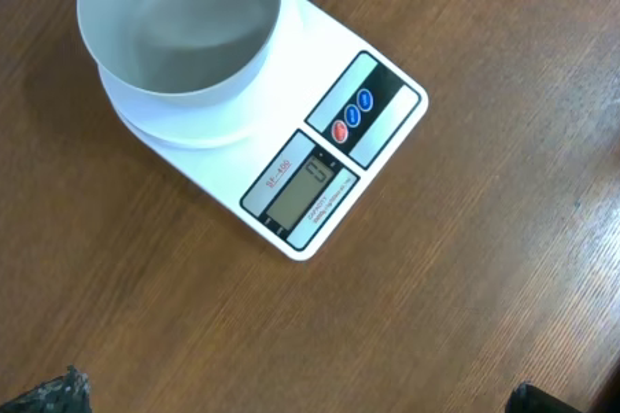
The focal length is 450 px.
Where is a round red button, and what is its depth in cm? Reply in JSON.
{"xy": [338, 131], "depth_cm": 31.2}
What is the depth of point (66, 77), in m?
0.348
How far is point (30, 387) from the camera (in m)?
0.323
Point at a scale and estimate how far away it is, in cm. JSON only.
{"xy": [285, 148], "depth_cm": 31.0}
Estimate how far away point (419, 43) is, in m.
0.336
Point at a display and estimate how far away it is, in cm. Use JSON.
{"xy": [307, 184], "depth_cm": 31.0}
